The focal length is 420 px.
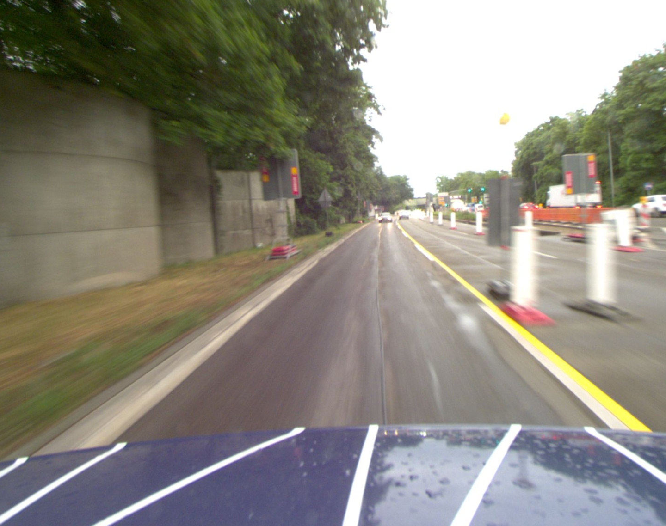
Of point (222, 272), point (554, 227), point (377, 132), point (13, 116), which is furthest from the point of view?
point (377, 132)

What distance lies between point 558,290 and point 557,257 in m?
5.39

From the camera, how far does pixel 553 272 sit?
1010 centimetres

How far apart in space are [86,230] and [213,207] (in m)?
8.44

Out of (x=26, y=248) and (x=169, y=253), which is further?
(x=169, y=253)

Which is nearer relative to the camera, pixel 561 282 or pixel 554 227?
pixel 561 282

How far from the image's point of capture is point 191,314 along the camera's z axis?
6.82 metres

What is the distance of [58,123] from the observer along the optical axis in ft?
27.0

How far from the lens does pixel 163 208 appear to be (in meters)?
12.9

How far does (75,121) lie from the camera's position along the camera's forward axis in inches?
331

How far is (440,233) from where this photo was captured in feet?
88.6

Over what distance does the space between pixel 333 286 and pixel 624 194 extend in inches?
1880

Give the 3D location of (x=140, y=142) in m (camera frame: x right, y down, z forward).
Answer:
(-4.42, -2.83, 10.03)

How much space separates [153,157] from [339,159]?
30.4 m

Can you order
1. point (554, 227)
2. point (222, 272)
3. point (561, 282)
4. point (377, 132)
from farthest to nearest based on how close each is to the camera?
point (377, 132) → point (554, 227) → point (222, 272) → point (561, 282)

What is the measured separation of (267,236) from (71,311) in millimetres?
14889

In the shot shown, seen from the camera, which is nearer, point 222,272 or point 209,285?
point 209,285

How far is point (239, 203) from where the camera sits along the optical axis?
70.1 ft

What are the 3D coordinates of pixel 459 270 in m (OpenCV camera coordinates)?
(3.43, 0.19, 11.07)

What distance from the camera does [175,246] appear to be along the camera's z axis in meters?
13.2

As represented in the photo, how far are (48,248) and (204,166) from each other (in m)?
6.95

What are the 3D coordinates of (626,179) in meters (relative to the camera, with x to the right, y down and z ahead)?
(32.72, -9.23, 43.03)

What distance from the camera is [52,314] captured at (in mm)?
7548
